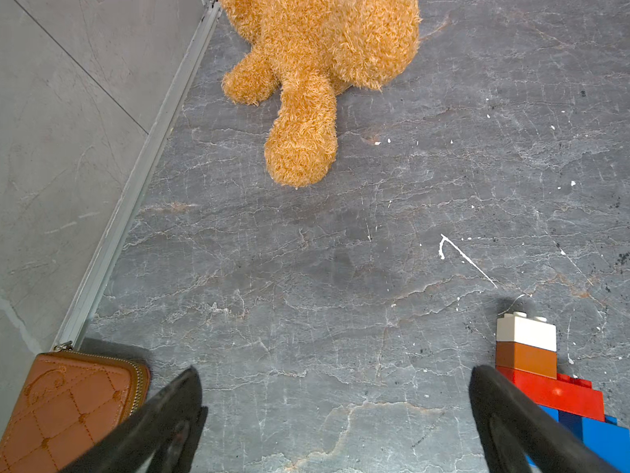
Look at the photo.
Q1. how much do we shift the wrist sideways to center the fingers on the white brick
A rough figure will do.
A1. 15 centimeters to the right

Q2. Quick sanity check: is the brown quilted wallet closer than 21 centimeters to the end effector tips? Yes or no?
A2. No

Q3. Looking down the gripper's axis, how far ahead of the tips is the white brick? A rough figure will do.
A3. 10 centimeters

